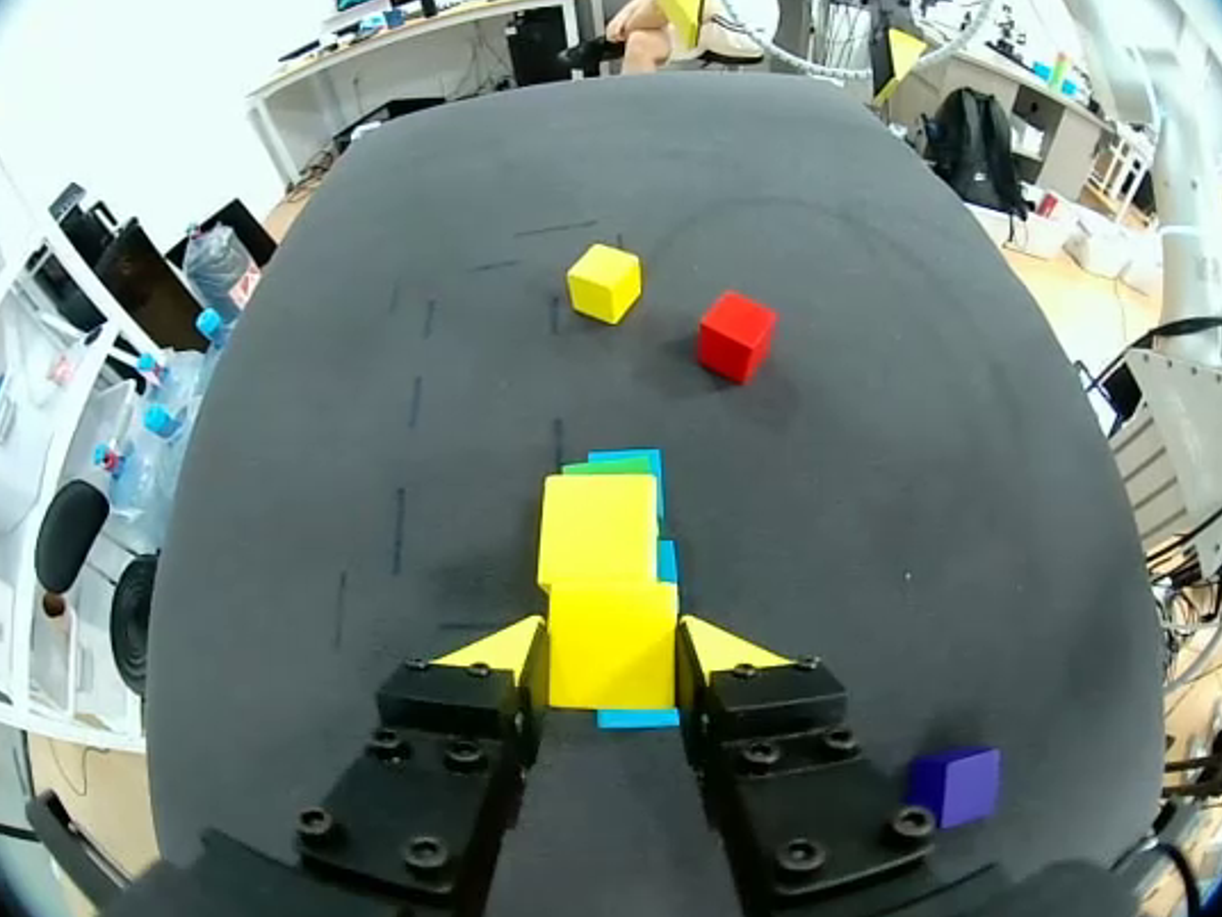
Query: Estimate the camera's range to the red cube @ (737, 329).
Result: Approximately 228 mm
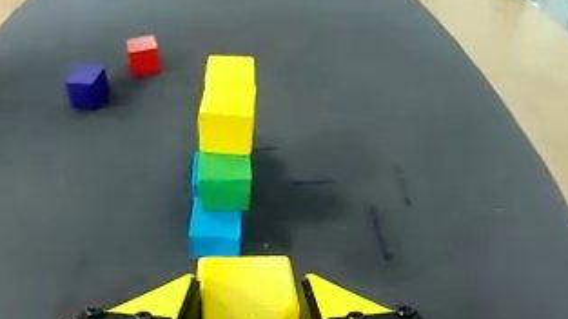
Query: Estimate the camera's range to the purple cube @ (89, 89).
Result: Approximately 322 mm
